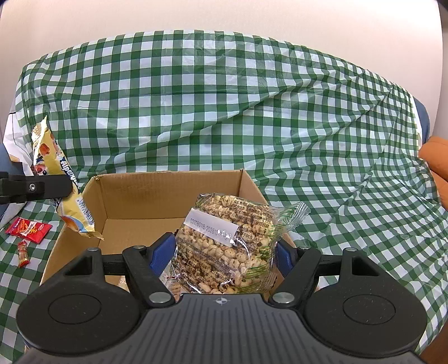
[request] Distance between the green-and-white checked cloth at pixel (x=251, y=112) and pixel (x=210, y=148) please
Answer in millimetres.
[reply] 162 mm.
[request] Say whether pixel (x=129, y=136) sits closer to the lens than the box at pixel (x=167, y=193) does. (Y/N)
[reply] N.
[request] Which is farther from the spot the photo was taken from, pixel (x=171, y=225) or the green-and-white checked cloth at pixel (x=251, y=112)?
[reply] The green-and-white checked cloth at pixel (x=251, y=112).
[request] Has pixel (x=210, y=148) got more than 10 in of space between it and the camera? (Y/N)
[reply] Y.
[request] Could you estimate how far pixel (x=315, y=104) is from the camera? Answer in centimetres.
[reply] 60.0 cm.
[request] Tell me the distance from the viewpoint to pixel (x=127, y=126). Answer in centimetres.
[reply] 51.4 cm.
